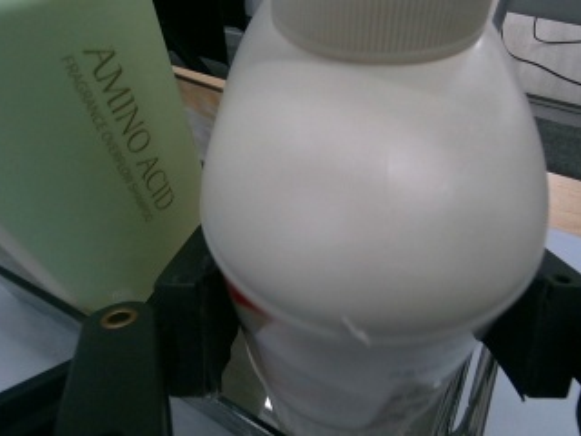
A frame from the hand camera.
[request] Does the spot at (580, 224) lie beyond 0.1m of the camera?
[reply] Yes.
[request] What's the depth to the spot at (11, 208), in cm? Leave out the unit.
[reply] 11.4
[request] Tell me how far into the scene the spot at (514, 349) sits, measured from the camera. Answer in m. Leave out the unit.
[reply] 0.075
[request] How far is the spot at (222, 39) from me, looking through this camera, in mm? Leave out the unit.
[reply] 1514
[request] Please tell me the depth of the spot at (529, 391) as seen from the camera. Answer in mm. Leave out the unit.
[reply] 72
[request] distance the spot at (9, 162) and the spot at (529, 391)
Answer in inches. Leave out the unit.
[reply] 5.0
